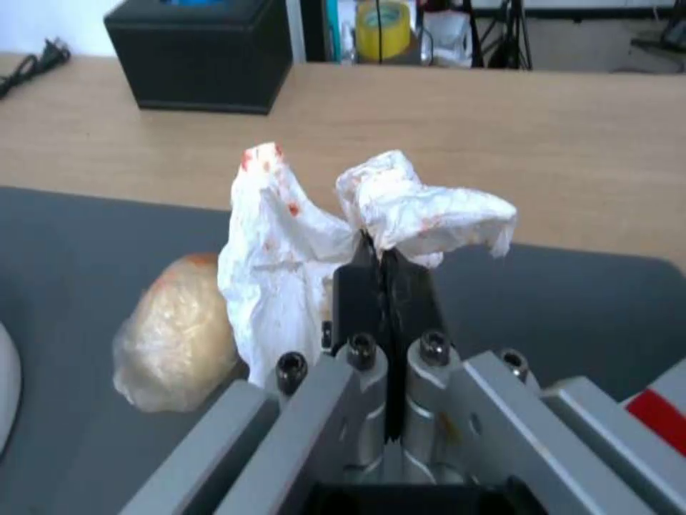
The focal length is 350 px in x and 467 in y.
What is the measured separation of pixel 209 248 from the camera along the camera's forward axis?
0.34m

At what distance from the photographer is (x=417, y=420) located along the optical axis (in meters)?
0.09

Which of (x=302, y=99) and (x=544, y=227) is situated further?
(x=302, y=99)

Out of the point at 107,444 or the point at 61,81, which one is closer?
the point at 107,444

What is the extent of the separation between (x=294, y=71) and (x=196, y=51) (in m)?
0.15

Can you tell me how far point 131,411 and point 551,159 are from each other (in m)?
0.44

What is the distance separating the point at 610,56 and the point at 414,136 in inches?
89.03

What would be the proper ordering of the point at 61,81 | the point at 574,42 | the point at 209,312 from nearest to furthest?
the point at 209,312 < the point at 61,81 < the point at 574,42

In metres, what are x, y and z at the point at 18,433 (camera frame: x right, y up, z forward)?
(-0.239, -0.099, 0.254)

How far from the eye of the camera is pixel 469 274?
0.30 m

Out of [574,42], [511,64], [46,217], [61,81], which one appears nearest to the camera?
[46,217]

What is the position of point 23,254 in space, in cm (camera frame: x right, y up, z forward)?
(-32.4, 0.0, 35.0)

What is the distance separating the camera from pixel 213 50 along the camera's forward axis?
1.383 ft

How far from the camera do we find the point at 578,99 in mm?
443

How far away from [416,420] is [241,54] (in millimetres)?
415

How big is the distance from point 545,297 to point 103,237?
0.42 meters

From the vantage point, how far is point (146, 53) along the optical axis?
439 mm

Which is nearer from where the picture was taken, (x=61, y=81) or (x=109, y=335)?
(x=109, y=335)

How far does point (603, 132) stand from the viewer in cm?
40.5

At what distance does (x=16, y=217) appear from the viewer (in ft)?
1.25

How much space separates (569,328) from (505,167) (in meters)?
0.16

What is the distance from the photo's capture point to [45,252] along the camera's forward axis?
1.147 feet

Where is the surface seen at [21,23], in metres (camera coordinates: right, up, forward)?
(-0.557, 0.300, 0.601)
